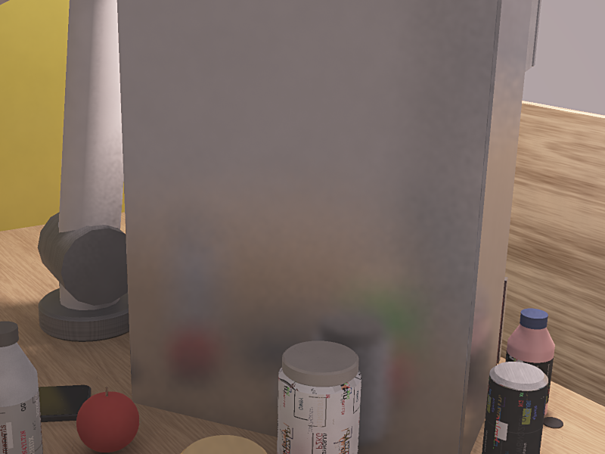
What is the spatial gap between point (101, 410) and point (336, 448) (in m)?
0.243

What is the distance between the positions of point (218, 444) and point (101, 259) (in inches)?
19.18

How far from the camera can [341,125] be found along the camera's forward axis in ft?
2.672

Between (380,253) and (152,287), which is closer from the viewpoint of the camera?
(380,253)

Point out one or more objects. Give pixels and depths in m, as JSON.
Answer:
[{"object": "jar", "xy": [318, 399], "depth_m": 0.803}]

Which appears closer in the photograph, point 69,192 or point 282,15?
point 282,15

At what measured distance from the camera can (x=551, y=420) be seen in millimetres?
982

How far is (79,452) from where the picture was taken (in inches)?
35.37

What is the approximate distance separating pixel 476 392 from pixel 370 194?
24.6 centimetres

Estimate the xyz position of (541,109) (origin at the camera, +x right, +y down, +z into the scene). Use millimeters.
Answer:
(379, -187, 1379)

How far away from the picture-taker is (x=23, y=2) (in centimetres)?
152.8

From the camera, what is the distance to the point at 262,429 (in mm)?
942

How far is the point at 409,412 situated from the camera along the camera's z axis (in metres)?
0.867

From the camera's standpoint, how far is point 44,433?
93.4cm

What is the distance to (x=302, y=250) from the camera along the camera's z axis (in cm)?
86.5

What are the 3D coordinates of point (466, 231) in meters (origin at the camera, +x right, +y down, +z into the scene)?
(0.150, 0.004, 0.795)

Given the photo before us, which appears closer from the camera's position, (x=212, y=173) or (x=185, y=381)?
(x=212, y=173)

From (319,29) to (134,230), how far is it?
0.305m
